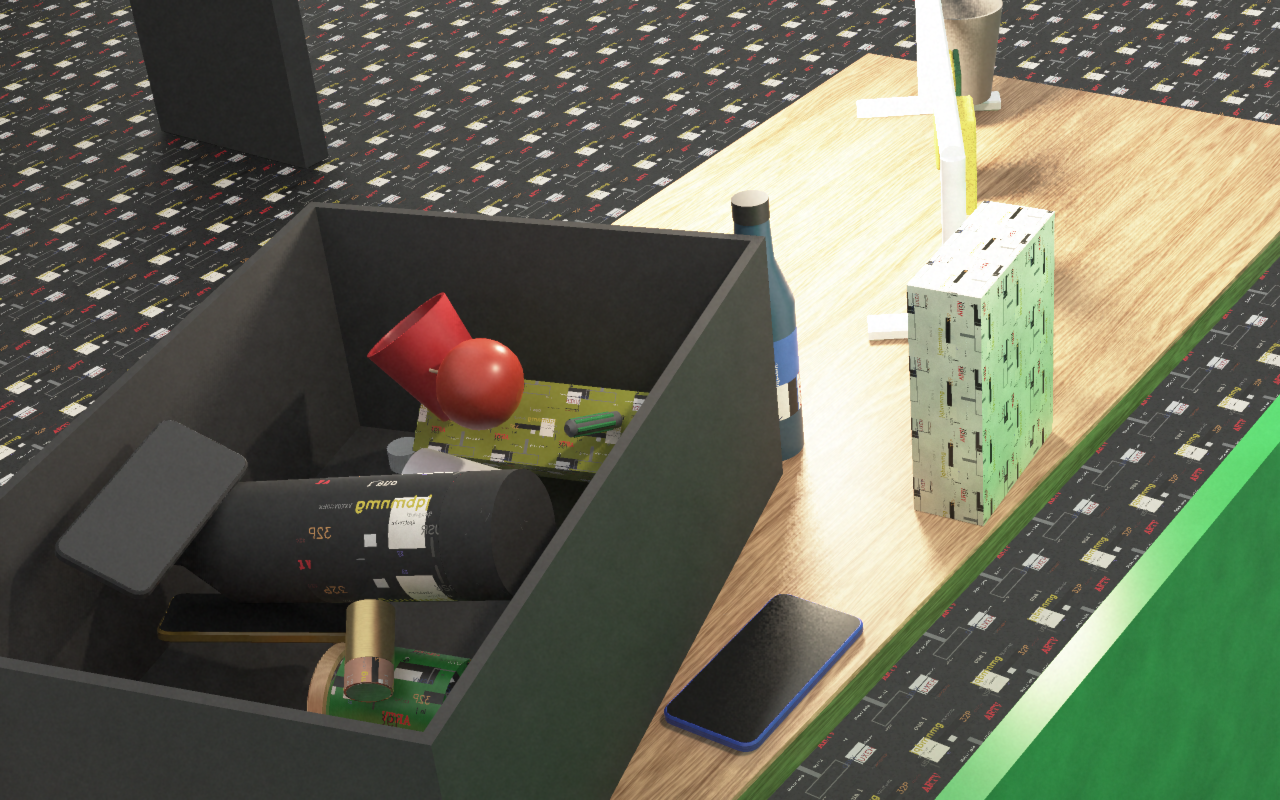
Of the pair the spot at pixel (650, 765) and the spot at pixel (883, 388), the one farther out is the spot at pixel (883, 388).
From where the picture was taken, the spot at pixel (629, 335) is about 161 cm away.
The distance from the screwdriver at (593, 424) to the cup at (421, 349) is 14 cm.
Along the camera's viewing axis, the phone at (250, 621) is 141 cm out.
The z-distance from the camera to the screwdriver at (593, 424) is 151 cm.
